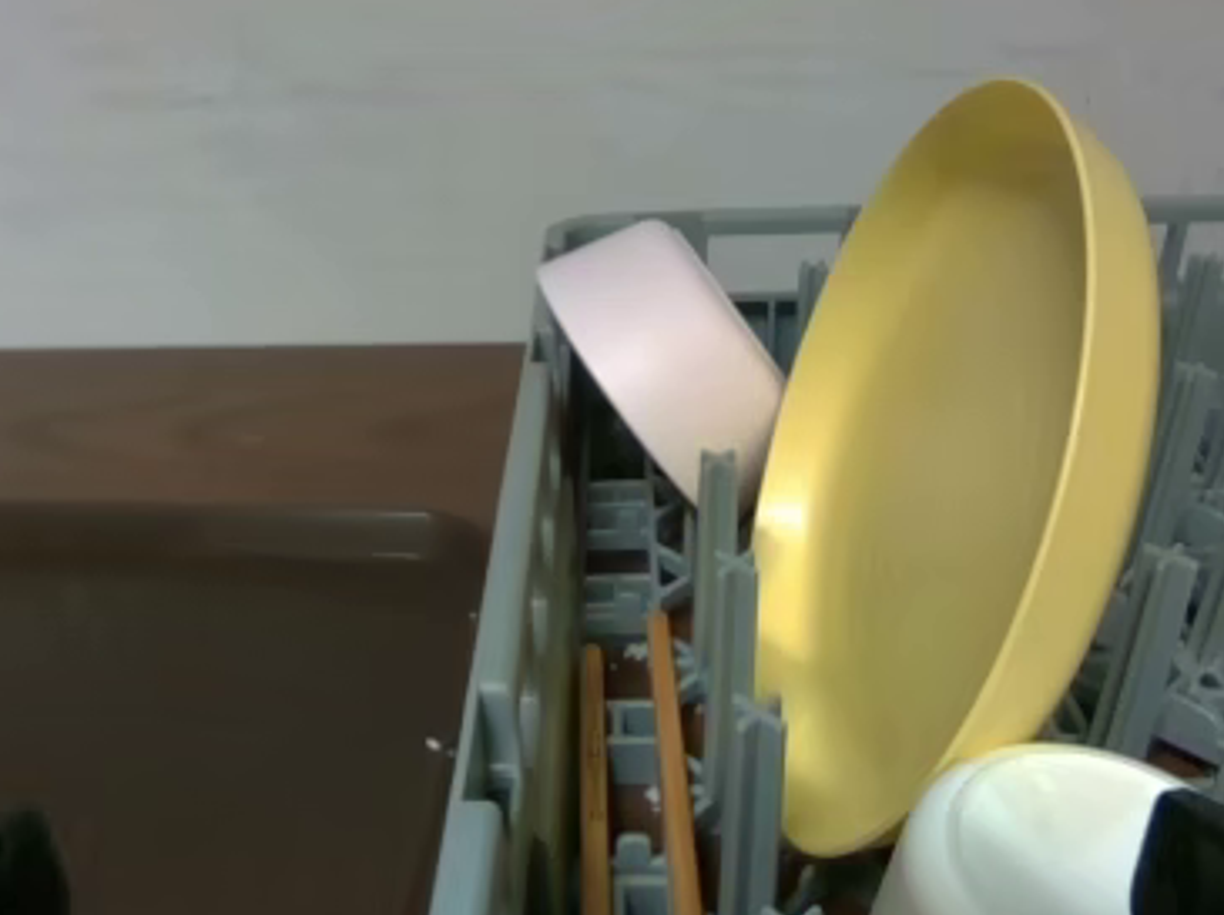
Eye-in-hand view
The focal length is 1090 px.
(1) how long the white bowl at column 689, row 373 is?
Solution: 97 mm.
(2) Distance from camera: which is greater, the plate at column 964, row 437 or the white bowl at column 689, row 373?
Solution: The white bowl.
